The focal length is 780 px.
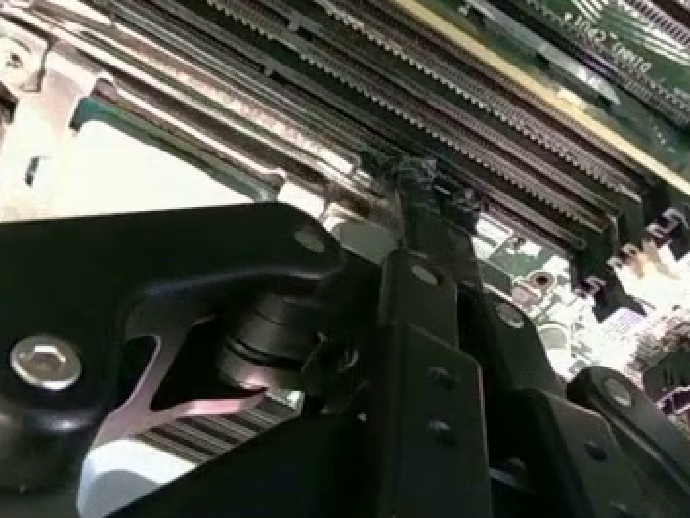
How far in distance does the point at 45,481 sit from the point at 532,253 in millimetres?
115

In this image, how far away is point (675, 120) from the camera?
0.134m

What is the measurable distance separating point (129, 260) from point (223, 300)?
1.5 centimetres

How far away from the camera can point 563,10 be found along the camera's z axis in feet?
0.420

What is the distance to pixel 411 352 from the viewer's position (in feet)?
0.302

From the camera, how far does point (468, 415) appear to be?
0.284 feet

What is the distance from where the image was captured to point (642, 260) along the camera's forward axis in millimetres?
141

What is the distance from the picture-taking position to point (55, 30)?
0.140 metres

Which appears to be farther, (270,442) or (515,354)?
(515,354)

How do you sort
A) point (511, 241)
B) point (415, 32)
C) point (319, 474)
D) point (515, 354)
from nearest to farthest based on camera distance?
point (319, 474) < point (515, 354) < point (415, 32) < point (511, 241)

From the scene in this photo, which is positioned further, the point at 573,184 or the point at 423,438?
the point at 573,184

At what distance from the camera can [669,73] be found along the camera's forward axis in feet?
0.434

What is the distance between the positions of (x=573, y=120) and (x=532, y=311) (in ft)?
0.171

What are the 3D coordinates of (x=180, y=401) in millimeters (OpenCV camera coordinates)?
(-22, 19, 103)

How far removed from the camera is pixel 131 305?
0.086 meters

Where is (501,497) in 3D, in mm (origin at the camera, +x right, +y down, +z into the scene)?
(18, 27, 88)

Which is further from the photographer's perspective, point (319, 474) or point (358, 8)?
point (358, 8)

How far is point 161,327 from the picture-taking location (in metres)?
0.094

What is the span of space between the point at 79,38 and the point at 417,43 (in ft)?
0.200

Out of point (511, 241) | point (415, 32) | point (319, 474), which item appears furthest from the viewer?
point (511, 241)

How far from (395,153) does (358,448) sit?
78mm

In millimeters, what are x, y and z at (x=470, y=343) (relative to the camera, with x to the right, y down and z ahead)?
(19, 13, 116)
